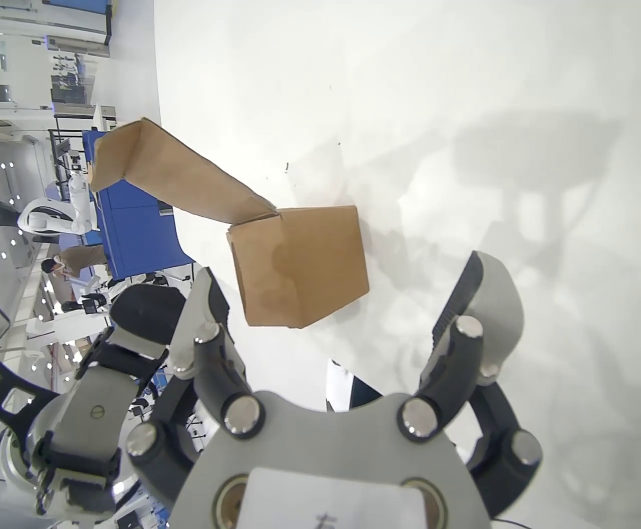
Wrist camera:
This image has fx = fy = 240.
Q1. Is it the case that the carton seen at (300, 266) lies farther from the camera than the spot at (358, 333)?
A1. Nope.

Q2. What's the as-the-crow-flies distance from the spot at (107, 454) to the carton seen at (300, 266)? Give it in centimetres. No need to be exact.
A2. 18 cm.

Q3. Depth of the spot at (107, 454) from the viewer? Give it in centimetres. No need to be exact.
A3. 14 cm.

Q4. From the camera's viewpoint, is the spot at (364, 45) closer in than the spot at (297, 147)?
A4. Yep.

